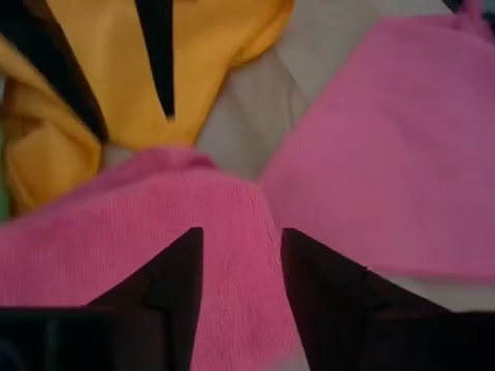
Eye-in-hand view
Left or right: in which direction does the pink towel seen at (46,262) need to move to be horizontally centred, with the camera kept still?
right
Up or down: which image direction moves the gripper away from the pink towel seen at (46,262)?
up
